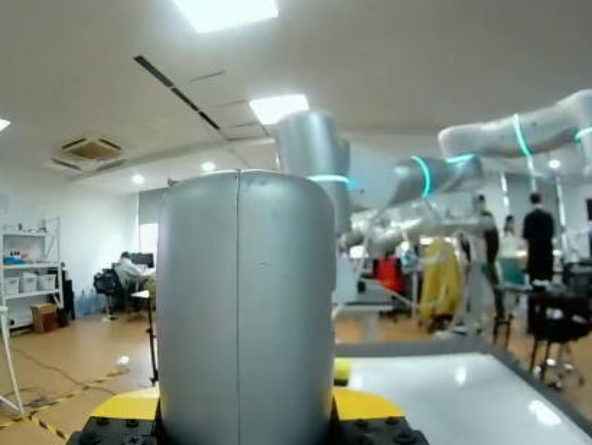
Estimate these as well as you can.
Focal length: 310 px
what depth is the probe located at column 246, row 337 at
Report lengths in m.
about 0.07 m
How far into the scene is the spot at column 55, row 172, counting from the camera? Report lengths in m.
about 3.95 m
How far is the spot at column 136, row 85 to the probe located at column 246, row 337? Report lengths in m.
about 3.04 m
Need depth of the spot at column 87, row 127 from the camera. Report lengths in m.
about 2.90 m
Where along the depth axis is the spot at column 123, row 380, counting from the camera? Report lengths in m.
about 1.95 m
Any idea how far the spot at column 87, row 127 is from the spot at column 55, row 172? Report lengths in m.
about 1.90 m
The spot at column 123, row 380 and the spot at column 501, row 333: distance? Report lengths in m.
about 3.30 m
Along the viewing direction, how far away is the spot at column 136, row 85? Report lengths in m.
about 2.39 m
